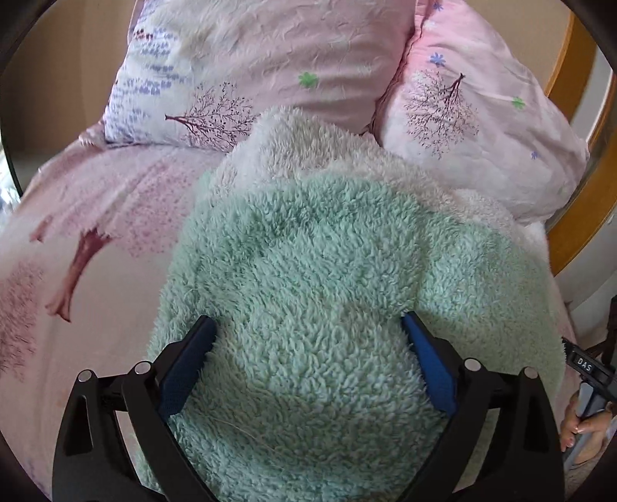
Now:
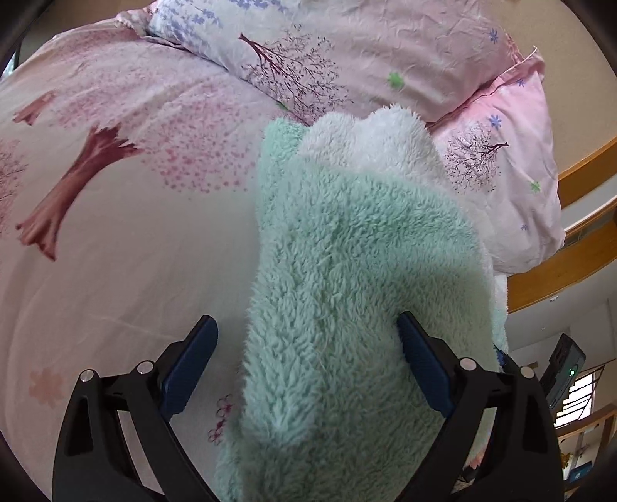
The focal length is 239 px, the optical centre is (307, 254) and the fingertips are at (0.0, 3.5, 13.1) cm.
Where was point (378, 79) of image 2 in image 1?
[290, 88]
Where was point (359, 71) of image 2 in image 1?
[269, 92]
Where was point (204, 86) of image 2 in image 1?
[157, 168]
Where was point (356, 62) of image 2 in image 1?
[263, 85]
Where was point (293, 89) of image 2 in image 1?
[224, 137]
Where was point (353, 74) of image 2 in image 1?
[265, 97]
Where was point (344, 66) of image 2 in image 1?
[253, 95]
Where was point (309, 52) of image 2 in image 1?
[219, 101]
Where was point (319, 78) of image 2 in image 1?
[238, 117]
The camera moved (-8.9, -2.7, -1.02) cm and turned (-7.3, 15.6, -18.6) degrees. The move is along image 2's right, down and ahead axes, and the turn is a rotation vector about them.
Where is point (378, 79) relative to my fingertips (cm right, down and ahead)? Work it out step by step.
Same point in image 1: (290, 88)
Lens distortion: too large to triangulate
Depth by eye ≈ 20.5 cm
Right of the camera ≈ 7.9 cm
Down from the camera ≈ -19.4 cm
Offset = (right, down, depth) - fingertips = (7.9, -19.4, 20.5) - (0.0, 3.5, 13.1) = (7.9, -22.9, 7.4) cm
Between the fingers? no
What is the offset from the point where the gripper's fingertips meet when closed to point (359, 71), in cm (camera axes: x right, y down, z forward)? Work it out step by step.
Same point in image 1: (269, 92)
Lens distortion: too large to triangulate
Depth by eye ≈ 19.7 cm
Right of the camera ≈ 5.6 cm
Down from the camera ≈ -19.6 cm
Offset = (right, down, depth) - fingertips = (5.6, -19.6, 19.7) - (0.0, 3.5, 13.1) = (5.6, -23.1, 6.6) cm
Between the fingers? no
